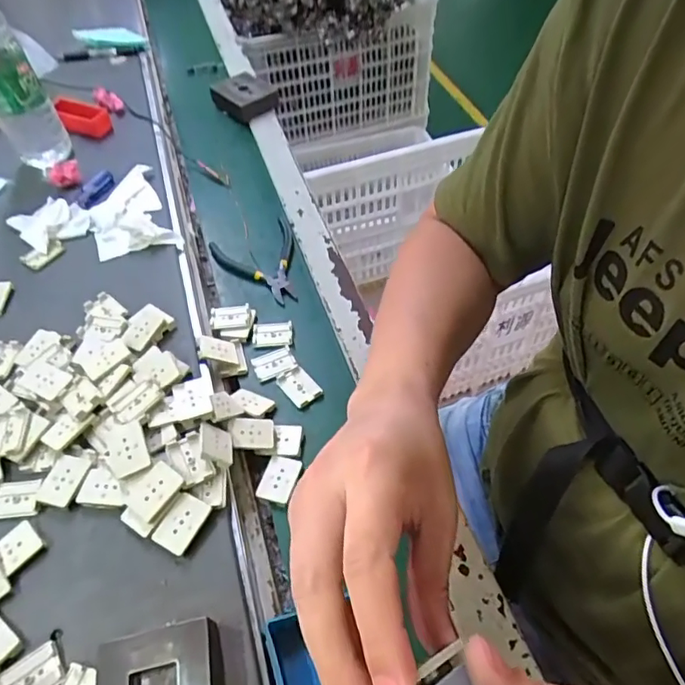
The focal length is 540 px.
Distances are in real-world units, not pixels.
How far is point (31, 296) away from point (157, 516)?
0.29 metres

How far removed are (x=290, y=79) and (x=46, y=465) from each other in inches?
49.95

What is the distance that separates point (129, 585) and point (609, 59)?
422 mm

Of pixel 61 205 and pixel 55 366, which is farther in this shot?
pixel 61 205

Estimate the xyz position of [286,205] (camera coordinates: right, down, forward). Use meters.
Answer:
(-0.067, -0.164, 0.647)

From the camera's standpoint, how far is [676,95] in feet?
0.82

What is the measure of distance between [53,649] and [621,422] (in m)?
0.39

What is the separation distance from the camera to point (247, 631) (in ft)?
1.14

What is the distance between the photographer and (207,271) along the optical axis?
601 millimetres

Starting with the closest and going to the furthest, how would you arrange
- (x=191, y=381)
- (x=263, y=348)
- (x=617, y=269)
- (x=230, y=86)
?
(x=617, y=269) < (x=191, y=381) < (x=263, y=348) < (x=230, y=86)

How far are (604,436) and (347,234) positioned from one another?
728mm

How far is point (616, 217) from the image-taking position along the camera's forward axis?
0.29 meters

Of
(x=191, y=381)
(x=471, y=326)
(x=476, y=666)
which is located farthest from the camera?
(x=191, y=381)

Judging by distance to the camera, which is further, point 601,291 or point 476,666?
point 601,291

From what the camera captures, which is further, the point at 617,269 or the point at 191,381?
the point at 191,381

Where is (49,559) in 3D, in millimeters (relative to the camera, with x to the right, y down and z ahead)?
(-203, 150, 376)

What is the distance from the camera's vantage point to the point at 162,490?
381 mm

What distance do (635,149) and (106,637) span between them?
41.7 cm

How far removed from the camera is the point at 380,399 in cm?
27.9

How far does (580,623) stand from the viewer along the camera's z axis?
397 mm

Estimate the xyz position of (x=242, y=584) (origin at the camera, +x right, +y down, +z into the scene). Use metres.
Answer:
(-0.067, 0.164, 0.364)

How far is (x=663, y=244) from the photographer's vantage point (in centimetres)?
26.9

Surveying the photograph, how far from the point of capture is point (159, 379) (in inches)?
17.01
